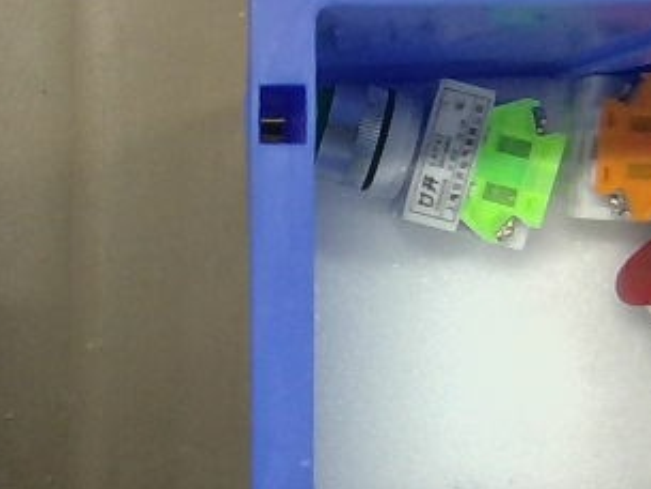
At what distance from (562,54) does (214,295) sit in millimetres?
129

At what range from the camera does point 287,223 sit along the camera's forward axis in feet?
0.58

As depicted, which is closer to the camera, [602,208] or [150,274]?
[602,208]

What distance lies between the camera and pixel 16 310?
305mm

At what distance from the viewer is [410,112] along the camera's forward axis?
0.857 ft

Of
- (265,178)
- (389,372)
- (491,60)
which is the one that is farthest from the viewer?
(389,372)

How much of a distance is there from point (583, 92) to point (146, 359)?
0.15 meters

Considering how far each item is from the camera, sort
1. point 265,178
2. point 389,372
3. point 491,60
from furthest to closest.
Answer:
point 389,372 > point 491,60 > point 265,178

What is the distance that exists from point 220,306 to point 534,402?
3.91 inches

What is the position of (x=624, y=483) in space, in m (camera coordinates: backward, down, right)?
(-0.304, 0.072, 0.089)

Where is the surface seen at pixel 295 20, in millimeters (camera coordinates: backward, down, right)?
(-173, -38, -5)

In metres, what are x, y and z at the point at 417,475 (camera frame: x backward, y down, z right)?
(-0.300, 0.070, 0.028)

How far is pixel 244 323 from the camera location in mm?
310

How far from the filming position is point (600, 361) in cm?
30.1

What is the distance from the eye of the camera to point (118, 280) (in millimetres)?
307

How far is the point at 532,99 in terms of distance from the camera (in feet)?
0.85

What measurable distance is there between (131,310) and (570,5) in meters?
0.18

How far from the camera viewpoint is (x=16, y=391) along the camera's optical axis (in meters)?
0.31

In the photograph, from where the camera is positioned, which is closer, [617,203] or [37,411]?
[617,203]

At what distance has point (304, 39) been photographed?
0.17 metres

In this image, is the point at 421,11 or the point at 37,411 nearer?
the point at 421,11

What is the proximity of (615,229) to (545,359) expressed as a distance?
42 mm

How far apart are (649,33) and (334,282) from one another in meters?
0.12
